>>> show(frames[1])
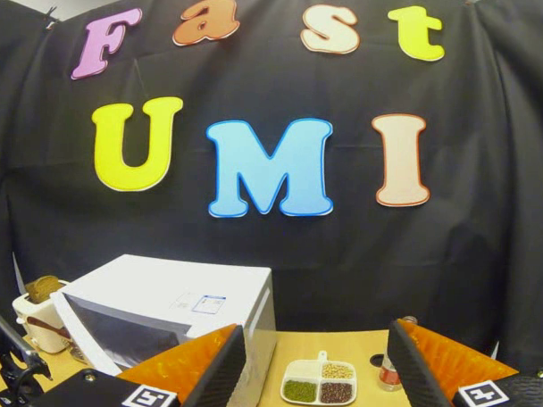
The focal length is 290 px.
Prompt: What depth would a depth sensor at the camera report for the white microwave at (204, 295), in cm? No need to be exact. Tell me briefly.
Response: I'd say 47 centimetres.

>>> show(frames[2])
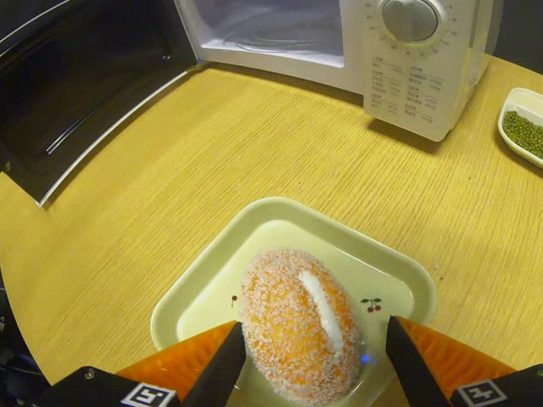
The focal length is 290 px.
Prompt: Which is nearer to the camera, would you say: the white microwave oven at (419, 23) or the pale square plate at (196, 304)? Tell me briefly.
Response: I'd say the white microwave oven.

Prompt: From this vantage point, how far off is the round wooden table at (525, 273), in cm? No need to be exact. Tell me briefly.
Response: 13 centimetres, roughly.

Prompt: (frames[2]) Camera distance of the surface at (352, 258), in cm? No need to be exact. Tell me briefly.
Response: Close to 18 centimetres.

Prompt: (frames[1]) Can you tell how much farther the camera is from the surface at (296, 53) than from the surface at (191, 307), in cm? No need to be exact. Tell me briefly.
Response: 27 centimetres.

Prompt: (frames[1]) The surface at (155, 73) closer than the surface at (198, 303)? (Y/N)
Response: N.

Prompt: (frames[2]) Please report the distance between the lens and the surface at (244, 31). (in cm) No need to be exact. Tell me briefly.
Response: Depth: 35 centimetres.

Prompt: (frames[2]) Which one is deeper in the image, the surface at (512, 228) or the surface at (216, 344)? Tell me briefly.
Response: Looks like the surface at (512, 228).

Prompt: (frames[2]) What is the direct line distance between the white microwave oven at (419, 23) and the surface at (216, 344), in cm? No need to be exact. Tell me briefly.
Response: That's roughly 23 centimetres.

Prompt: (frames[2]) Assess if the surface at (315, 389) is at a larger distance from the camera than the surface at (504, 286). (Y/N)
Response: N.

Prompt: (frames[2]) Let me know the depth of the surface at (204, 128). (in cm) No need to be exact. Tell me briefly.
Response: The surface at (204, 128) sits about 31 centimetres away.

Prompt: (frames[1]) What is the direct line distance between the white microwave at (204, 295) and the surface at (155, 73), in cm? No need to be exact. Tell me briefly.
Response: They're about 72 centimetres apart.

